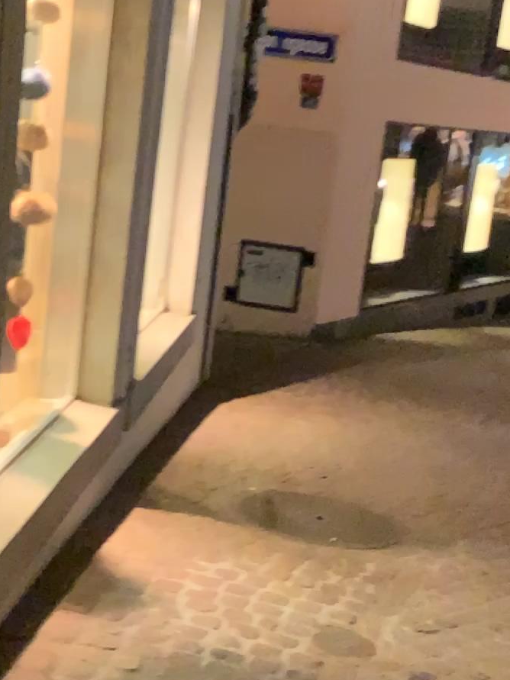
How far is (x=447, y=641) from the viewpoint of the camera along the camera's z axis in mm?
3627

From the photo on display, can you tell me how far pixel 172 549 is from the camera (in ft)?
13.6

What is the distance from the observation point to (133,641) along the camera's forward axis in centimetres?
332

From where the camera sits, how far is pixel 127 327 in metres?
4.63

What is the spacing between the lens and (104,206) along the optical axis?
4.48 m

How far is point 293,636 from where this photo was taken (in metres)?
3.55

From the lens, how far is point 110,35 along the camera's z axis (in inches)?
170

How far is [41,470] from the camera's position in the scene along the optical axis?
378 cm

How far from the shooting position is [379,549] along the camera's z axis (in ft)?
14.7
